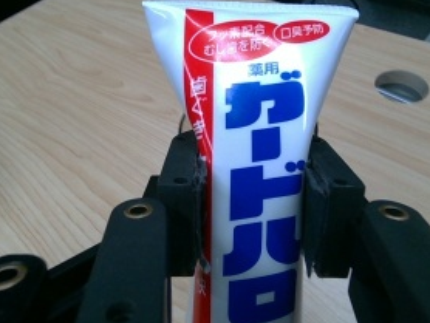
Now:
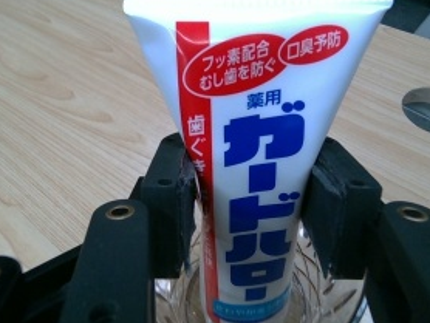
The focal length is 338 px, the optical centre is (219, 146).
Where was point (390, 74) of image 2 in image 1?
[367, 62]
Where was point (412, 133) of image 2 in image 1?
[381, 102]
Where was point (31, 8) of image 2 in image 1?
[86, 23]
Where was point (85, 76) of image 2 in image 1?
[131, 70]
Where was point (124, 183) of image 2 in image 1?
[163, 141]
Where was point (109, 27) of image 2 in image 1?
[147, 35]
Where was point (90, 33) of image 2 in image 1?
[133, 39]
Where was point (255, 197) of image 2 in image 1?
moved
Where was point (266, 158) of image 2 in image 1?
moved
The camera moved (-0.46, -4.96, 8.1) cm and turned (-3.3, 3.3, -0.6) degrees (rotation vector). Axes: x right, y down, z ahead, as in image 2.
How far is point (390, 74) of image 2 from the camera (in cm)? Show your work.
Same point in image 1: (367, 62)
Lens distortion: small
Corrected for the turn = (367, 62) rotated by (3.3, -3.3, 0.6) degrees = (347, 45)
Parallax in x = 347 − 390 = -43 px
Pixels from centre = 347 − 219 = 128 px
Depth = (focal length × move right − pixels from centre × move ahead) / parallax = (338 × (-0.46) − 128 × 8.1) / (-43) = (-155.48 − 1036.8) / (-43) = -1192.28 / (-43) = 27.7 cm
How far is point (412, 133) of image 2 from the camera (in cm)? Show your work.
Same point in image 1: (381, 102)
Lens distortion: small
Corrected for the turn = (381, 102) rotated by (3.3, -3.3, 0.6) degrees = (360, 85)
Parallax in x = 360 − 412 = -52 px
Pixels from centre = 360 − 219 = 141 px
Depth = (focal length × move right − pixels from centre × move ahead) / parallax = (338 × (-0.46) − 141 × 8.1) / (-52) = (-155.48 − 1142.1) / (-52) = -1297.58 / (-52) = 25.0 cm
